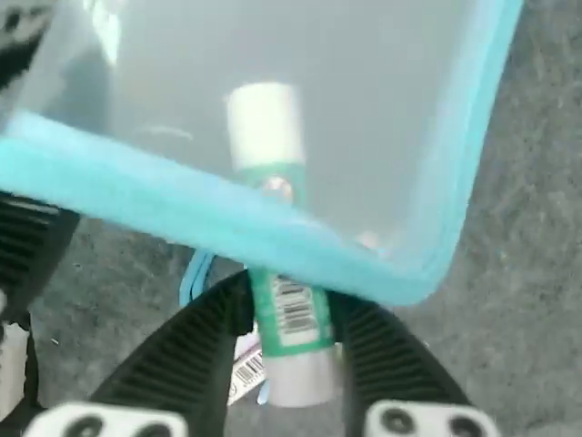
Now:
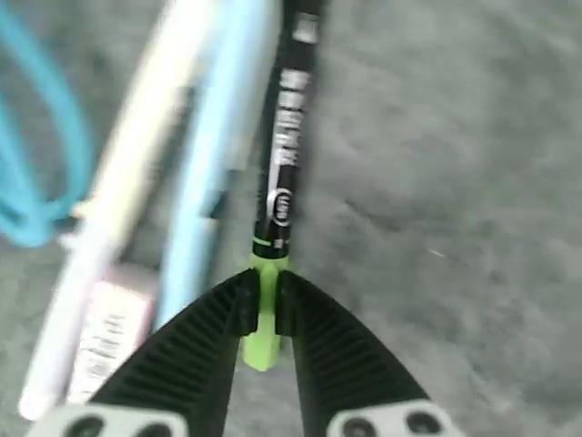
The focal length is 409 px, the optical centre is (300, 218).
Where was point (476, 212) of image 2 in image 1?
[447, 326]
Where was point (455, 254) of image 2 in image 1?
[433, 345]
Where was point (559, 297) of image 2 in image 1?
[485, 376]
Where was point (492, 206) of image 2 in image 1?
[456, 324]
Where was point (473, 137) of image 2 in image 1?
[451, 289]
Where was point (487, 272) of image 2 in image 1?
[448, 357]
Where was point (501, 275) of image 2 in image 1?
[455, 360]
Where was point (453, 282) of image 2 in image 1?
hidden
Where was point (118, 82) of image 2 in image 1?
hidden
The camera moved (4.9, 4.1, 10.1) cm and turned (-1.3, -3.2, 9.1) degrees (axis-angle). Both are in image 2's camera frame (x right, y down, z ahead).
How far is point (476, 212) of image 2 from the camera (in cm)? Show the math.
In image 1: (447, 326)
Lens distortion: small
Corrected for the turn = (447, 326) rotated by (1.3, 3.2, -9.1) degrees = (487, 292)
Shift in y = 292 - 212 = 80 px
Pixels from centre = 292 - 218 = 74 px
Depth = (focal length * move down - pixels from centre * move ahead) / shift = (409 * 4.1 - 74 * 10.1) / 80 = (1676.9 - 747.4) / 80 = 929.5 / 80 = 11.6 cm
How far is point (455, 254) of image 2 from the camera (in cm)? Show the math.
In image 1: (433, 345)
Lens distortion: small
Corrected for the turn = (433, 345) rotated by (1.3, 3.2, -9.1) degrees = (476, 313)
Shift in y = 313 - 254 = 59 px
Pixels from centre = 313 - 218 = 95 px
Depth = (focal length * move down - pixels from centre * move ahead) / shift = (409 * 4.1 - 95 * 10.1) / 59 = (1676.9 - 959.5) / 59 = 717.4 / 59 = 12.2 cm
